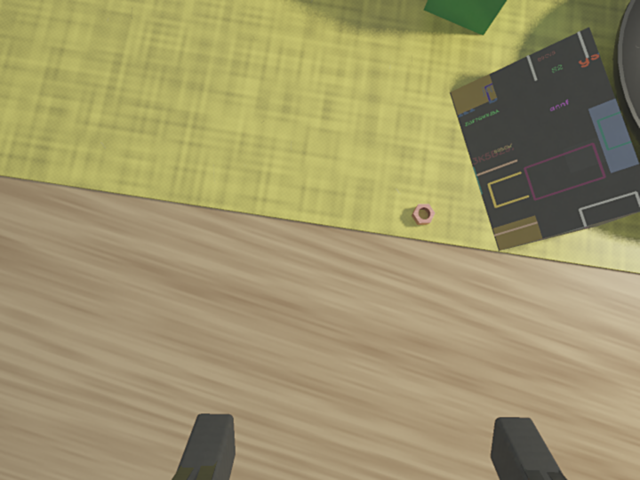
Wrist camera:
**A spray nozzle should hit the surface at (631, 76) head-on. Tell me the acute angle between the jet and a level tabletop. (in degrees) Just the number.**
58

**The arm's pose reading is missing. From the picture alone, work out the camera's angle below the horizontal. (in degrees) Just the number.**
79

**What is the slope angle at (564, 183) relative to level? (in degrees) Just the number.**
38

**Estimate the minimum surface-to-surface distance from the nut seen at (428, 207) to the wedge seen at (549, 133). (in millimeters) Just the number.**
28

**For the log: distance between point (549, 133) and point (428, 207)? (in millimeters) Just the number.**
68

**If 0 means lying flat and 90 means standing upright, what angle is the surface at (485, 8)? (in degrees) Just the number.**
90

